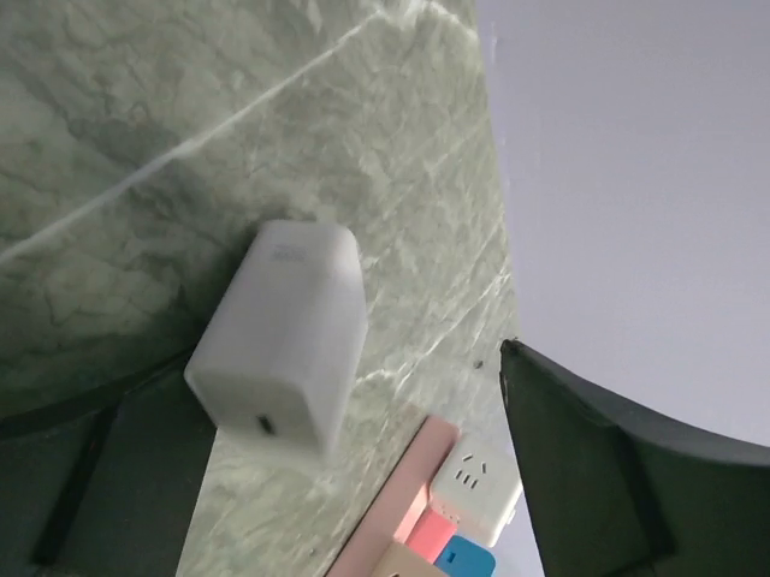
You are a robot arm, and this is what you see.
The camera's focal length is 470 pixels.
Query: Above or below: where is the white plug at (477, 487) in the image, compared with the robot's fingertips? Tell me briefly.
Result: In the image, the white plug at (477, 487) is below the robot's fingertips.
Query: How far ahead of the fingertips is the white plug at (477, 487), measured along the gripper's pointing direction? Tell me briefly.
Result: That'd be 2.7 cm.
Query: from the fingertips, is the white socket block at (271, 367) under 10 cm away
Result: Yes
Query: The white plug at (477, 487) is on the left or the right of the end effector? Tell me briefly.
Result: Hmm, right.
